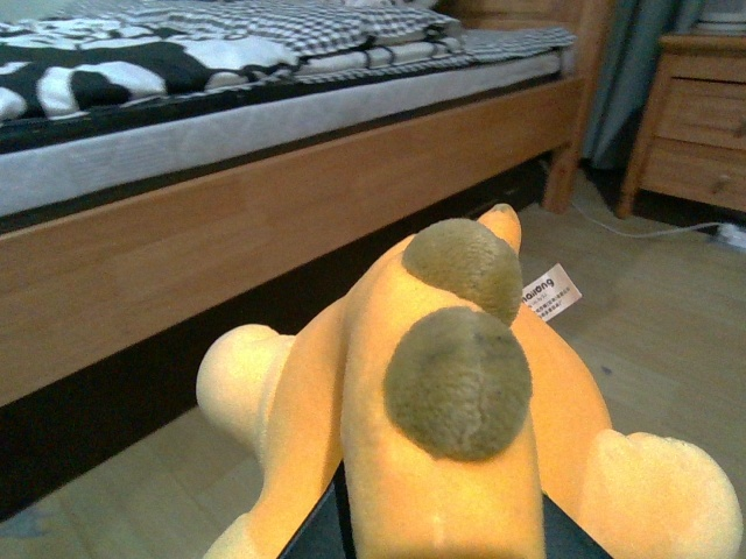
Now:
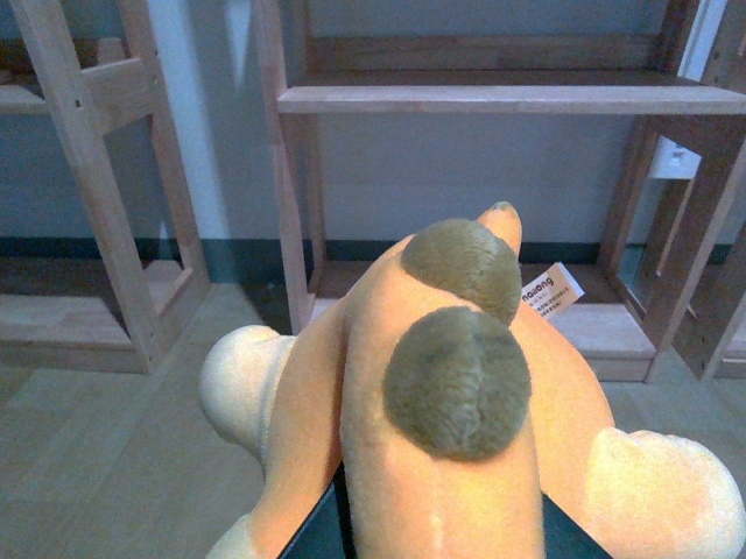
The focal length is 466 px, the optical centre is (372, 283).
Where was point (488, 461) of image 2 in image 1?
on the gripper
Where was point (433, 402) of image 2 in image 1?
on the gripper
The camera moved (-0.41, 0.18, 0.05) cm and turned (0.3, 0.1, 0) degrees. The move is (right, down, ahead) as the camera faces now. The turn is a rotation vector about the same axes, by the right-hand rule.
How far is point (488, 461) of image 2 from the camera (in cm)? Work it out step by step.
In image 1: it moves with the camera, so can't triangulate
Depth ~ 6.3 cm
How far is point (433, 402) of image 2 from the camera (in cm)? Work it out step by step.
In image 1: it moves with the camera, so can't triangulate
Depth ~ 6.2 cm
